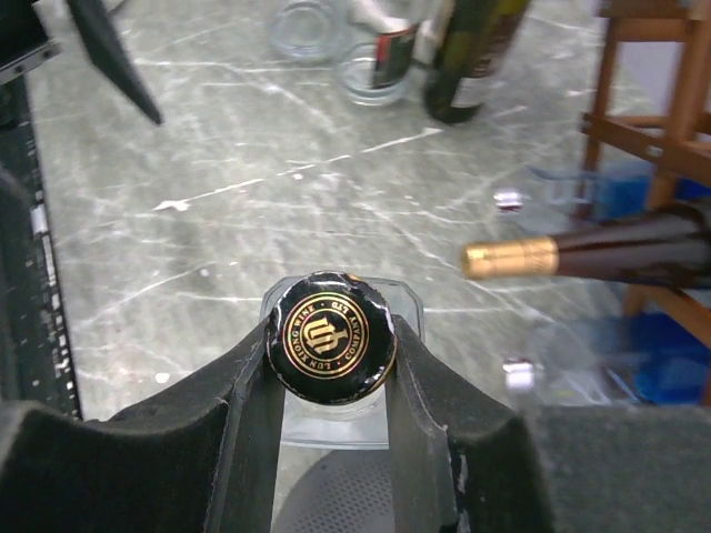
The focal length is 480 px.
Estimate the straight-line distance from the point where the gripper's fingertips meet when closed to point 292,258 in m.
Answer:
0.347

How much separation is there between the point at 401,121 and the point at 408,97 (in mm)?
37

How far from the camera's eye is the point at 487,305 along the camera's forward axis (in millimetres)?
489

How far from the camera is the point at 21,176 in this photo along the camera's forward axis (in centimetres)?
49.8

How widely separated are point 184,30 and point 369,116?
0.822 feet

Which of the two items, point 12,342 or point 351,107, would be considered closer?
point 12,342

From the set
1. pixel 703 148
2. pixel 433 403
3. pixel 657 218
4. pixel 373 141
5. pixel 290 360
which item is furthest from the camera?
pixel 373 141

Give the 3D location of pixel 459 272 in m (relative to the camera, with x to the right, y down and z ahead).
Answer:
(0.107, 0.006, 0.500)

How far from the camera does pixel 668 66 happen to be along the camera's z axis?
0.568 meters

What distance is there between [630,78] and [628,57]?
0.029 metres

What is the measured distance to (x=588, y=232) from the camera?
0.351 metres

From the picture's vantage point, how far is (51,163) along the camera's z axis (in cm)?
50.7

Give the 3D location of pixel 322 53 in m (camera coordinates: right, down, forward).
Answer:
(-0.040, -0.255, 0.576)

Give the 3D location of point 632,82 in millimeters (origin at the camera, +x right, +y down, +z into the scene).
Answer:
(350, -232, 603)

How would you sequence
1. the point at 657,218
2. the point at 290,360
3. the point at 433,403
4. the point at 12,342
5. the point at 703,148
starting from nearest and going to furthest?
the point at 433,403 < the point at 290,360 < the point at 657,218 < the point at 703,148 < the point at 12,342

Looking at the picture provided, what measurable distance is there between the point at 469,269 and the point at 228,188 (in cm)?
28.7

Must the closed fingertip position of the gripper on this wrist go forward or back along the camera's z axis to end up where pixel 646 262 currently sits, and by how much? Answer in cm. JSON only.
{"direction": "forward", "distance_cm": 19.6}

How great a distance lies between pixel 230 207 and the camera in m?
0.505

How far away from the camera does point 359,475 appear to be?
14.39 inches

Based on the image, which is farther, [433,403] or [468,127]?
[468,127]

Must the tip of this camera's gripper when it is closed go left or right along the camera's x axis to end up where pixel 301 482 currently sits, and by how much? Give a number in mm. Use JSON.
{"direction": "left", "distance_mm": 35}

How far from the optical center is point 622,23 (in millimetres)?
417

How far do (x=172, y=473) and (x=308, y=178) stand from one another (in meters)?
0.483

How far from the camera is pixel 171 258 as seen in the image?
481mm

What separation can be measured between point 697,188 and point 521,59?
1.042 ft

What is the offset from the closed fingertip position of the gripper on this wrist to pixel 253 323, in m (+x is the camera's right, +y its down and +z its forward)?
(-0.092, 0.037, 0.316)

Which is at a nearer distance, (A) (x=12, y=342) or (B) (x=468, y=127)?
(A) (x=12, y=342)
